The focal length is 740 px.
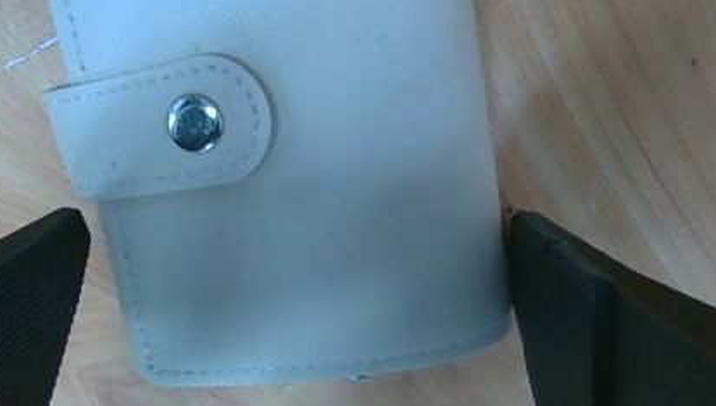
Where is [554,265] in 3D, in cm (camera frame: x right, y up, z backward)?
(3.2, -1.0, -12.4)

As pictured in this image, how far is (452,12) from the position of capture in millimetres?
123

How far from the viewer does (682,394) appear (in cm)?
8.2

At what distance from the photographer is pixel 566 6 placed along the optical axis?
0.454ft

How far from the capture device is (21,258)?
11.7 cm

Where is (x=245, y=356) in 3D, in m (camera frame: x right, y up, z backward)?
(-0.021, -0.028, -0.138)

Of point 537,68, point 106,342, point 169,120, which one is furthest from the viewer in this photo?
point 106,342

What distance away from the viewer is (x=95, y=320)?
166 mm

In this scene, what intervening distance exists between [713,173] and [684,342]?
0.074 meters

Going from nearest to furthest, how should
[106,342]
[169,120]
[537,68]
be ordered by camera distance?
[169,120], [537,68], [106,342]

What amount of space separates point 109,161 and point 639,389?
88 mm

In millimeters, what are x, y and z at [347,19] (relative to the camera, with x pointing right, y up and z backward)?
(-2, 30, -118)

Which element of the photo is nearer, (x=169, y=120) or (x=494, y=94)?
(x=169, y=120)

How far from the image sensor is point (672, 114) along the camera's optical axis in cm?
14.4

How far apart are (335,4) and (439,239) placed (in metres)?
0.044

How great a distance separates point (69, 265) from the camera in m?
0.139

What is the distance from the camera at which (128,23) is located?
12.0 cm

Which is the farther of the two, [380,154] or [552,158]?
[552,158]

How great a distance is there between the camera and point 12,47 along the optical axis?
0.482 feet

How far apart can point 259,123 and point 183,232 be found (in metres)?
0.026

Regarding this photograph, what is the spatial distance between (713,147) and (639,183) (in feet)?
0.050

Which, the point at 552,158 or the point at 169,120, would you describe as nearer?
the point at 169,120
